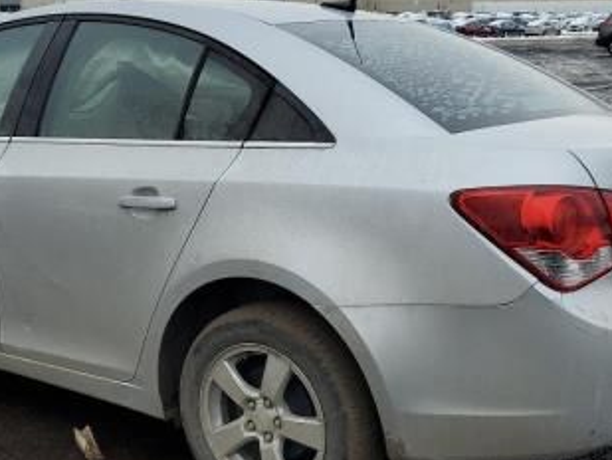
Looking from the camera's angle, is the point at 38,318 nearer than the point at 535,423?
No

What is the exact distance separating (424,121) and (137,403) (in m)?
1.36

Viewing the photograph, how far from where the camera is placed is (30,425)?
13.6ft

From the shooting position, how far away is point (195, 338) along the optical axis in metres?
3.49

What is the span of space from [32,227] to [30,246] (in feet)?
0.24

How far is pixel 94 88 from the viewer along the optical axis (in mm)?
3791

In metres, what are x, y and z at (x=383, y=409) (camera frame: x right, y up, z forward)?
(0.22, -0.51, 3.01)

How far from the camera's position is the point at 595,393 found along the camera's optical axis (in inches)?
113

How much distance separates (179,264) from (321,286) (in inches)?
21.5

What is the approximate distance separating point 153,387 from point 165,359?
0.11 metres

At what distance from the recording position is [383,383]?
9.77 feet

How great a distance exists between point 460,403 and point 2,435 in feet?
6.45

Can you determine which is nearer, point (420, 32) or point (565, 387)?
point (565, 387)

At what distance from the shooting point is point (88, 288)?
3.60m

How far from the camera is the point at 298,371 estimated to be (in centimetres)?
315

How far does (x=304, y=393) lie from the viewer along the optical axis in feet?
10.6

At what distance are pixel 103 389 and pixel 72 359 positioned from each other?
0.16 meters

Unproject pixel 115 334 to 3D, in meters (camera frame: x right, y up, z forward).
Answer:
(-0.65, -0.36, 3.56)

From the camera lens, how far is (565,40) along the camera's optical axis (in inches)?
2069

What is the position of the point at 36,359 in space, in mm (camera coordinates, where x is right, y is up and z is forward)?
(-994, -479, 3822)

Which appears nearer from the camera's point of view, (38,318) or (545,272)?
(545,272)
